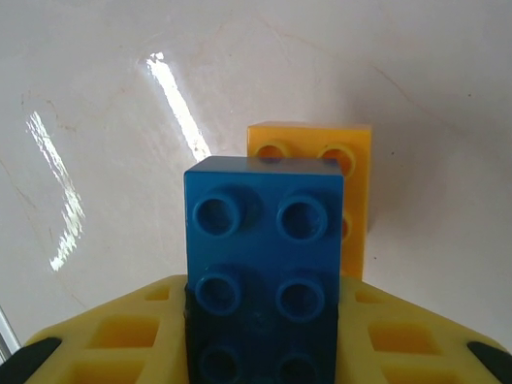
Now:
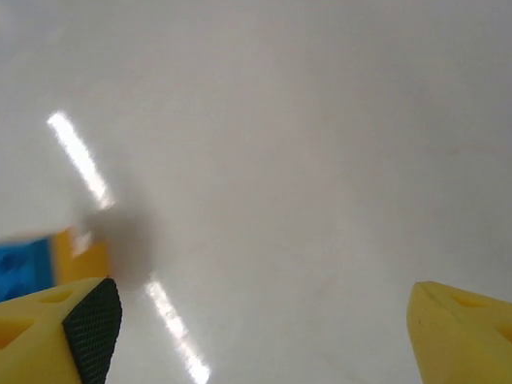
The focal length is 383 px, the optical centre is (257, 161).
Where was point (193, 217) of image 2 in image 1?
hidden
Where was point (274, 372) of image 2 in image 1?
out of view
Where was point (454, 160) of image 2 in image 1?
out of view
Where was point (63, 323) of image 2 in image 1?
on the gripper
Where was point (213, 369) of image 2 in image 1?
out of view
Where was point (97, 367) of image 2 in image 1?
on the gripper
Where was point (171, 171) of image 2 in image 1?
hidden
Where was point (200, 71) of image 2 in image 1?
[313, 15]
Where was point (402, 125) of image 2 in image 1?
out of view
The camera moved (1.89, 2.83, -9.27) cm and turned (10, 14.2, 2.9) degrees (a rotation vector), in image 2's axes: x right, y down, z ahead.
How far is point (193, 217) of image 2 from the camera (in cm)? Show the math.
Match in image 1: hidden, so can't triangulate
Depth by eye ≈ 24.6 cm
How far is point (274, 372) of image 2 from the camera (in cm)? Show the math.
Match in image 1: out of view, so can't triangulate
Depth by eye ≈ 24.5 cm
